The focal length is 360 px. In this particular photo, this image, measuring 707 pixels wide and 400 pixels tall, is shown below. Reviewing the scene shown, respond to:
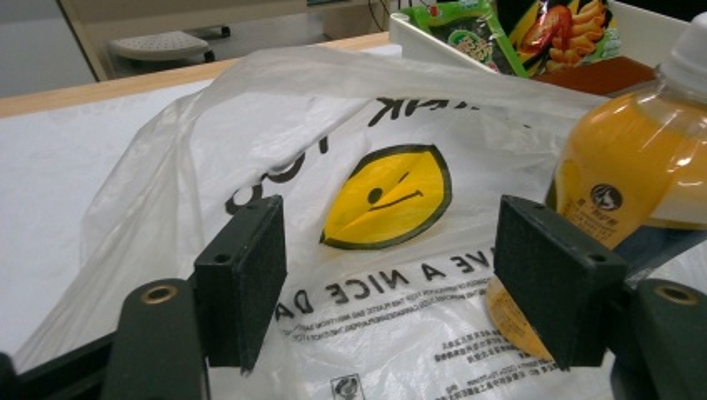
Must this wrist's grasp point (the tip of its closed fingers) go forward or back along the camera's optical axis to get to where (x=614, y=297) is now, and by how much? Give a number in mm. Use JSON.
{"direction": "back", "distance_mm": 48}

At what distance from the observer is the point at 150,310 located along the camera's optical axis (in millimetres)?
63

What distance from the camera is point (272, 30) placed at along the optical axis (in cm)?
206.7

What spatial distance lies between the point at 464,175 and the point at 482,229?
41 millimetres

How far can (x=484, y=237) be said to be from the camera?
0.258m

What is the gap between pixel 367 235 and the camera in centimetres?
24.7

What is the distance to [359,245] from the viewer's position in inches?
9.65

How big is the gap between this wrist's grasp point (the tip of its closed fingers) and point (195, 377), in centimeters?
7.4

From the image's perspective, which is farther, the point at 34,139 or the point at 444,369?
the point at 34,139

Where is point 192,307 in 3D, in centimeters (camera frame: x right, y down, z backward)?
(-2.9, 1.9, -6.4)

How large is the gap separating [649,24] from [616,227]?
418 millimetres

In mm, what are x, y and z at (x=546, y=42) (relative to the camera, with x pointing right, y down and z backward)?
(203, -167, -379)

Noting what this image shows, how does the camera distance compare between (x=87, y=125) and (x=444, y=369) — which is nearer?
(x=444, y=369)

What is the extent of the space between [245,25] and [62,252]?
2181mm

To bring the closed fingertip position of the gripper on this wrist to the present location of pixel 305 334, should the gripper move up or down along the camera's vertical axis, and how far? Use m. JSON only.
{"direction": "down", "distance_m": 0.068}

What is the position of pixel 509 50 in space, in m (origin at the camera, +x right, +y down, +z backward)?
(0.165, -0.159, -0.384)

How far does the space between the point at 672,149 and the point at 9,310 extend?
32.8cm

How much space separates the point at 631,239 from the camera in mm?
134

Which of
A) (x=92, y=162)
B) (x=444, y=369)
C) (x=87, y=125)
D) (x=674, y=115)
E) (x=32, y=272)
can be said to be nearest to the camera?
(x=674, y=115)

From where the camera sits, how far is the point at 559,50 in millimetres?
384

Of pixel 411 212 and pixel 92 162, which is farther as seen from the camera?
pixel 92 162

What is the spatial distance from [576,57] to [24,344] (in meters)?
0.519

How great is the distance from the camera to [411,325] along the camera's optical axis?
0.686 feet

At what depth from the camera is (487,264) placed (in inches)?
9.58

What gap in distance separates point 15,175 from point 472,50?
423 mm

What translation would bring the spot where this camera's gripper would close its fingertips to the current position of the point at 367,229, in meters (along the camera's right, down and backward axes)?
(0.000, 0.012, -0.134)

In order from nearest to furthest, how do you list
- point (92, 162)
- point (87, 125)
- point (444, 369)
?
1. point (444, 369)
2. point (92, 162)
3. point (87, 125)
